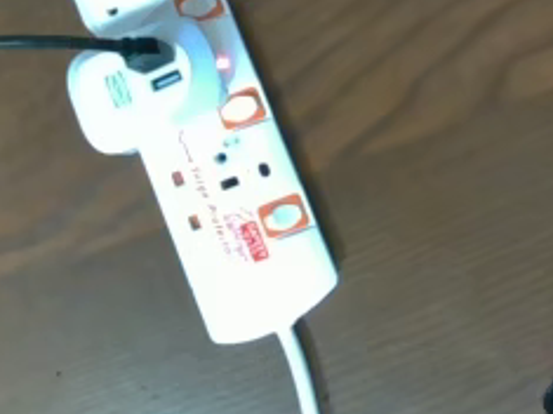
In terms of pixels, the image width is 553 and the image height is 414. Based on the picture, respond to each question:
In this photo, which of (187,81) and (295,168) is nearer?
(187,81)

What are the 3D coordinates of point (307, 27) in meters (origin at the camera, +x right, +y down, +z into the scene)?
(0.014, -0.090, 0.386)

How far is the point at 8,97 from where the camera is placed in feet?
1.290

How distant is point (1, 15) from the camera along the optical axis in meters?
0.392

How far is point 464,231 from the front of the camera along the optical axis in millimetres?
383

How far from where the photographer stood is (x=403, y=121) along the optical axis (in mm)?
385

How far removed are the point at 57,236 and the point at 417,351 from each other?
18.8 centimetres

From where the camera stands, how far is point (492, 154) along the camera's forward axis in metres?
0.382

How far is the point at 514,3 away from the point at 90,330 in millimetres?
263

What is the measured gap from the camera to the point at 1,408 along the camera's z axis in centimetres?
39.7

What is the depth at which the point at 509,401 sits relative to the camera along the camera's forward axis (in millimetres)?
382

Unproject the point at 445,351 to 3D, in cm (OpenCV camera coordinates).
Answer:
(7.7, 6.7, 38.4)

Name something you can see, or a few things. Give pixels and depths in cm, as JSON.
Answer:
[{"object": "socket", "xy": [198, 125], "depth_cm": 36.0}]

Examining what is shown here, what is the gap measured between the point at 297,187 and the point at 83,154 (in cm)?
11.4

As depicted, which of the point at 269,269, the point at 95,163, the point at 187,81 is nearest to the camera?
the point at 187,81

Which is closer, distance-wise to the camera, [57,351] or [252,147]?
[252,147]

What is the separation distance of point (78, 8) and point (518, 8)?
217 millimetres

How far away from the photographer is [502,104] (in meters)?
0.382
